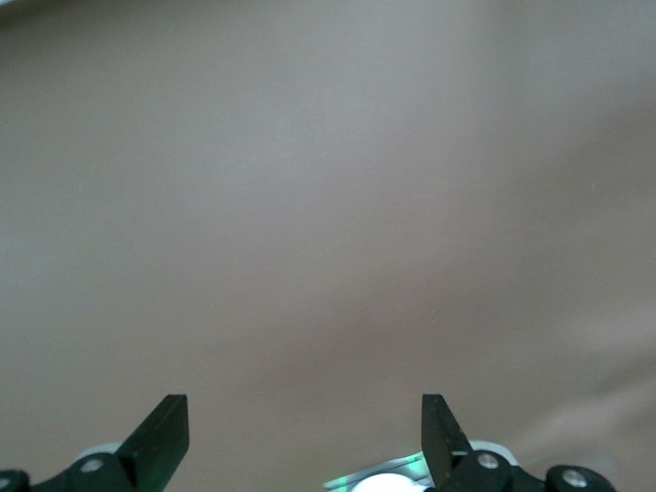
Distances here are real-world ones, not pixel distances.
> How much is the distance from the spot at pixel (376, 174) to the spot at pixel (358, 103)? Tell me briefly.
Around 11.8 cm, point to point.
> Guess how far the spot at pixel (438, 209) is from the lens. Tell me briefly.
Maybe 66.2 cm.
> Quick one: depth of the spot at pixel (376, 174)? Tell me briefly.
Depth: 65.1 cm.
> The spot at pixel (213, 73) is how far from the camera? Answer in a sentence.
The spot at pixel (213, 73) sits about 62.2 cm away.
> Say the depth of the spot at pixel (8, 302). Tell me briefly.
Roughly 66.1 cm.
> Is the spot at pixel (358, 103) less than 80 cm from the camera? True or false?
true
